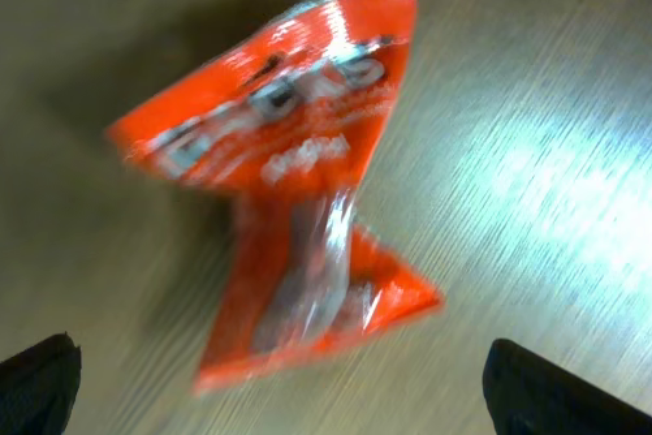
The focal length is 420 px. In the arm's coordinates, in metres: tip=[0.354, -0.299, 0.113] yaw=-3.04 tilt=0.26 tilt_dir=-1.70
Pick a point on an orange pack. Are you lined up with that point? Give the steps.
Orange pack: at (259, 132)
Going straight down, the gripper lands at: (269, 264)
Offset right in the image ≈ -0.003 m
Offset up in the image ≈ 0.050 m
Image right, in the arm's axes = (cos(yaw), sin(yaw)) = (cos(-3.04), sin(-3.04)) = (-0.995, -0.101)
Image up, in the arm's axes = (-sin(yaw), cos(yaw)) = (0.101, -0.995)
Move = offset right × image right + offset up × image up = -0.003 × (-0.995, -0.101) + 0.050 × (0.101, -0.995) = (0.008, -0.049) m
Target = tip + move = (0.354, -0.299) + (0.008, -0.049) = (0.362, -0.348) m
Distance to move = √(0.008² + (-0.049)²) = 0.050 m
Lined up (within 0.02 m)? 0.050 ≥ 0.02, so no
